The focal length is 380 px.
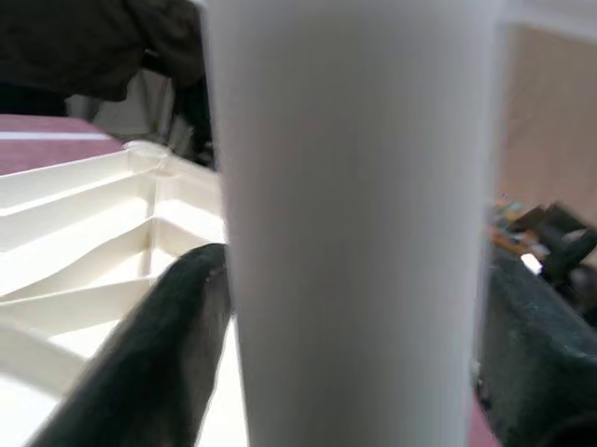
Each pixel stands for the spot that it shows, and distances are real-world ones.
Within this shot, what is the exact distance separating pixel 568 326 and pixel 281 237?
50 mm

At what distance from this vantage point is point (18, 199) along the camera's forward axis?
0.997 feet

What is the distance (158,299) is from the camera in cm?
6.6

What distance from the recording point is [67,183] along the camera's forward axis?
34.9 centimetres

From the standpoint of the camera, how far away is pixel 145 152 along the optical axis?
1.535 feet

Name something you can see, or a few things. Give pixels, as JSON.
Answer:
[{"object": "leg", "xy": [354, 233]}]

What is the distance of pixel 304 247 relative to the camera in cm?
6.0

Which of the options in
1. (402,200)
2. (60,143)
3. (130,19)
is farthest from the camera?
(130,19)

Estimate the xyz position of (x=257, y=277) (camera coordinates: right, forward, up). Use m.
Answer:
(-0.007, 0.067, -0.011)

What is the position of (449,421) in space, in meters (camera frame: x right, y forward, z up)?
(0.029, 0.069, -0.038)

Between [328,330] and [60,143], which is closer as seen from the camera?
[328,330]

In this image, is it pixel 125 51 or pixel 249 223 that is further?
pixel 125 51

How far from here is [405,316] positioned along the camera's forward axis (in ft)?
0.199

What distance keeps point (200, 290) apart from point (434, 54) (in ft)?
0.184

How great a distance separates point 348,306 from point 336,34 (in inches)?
1.64

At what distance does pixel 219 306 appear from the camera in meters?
0.076

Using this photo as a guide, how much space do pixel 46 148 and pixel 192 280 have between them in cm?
54.6

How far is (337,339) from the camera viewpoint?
0.060m
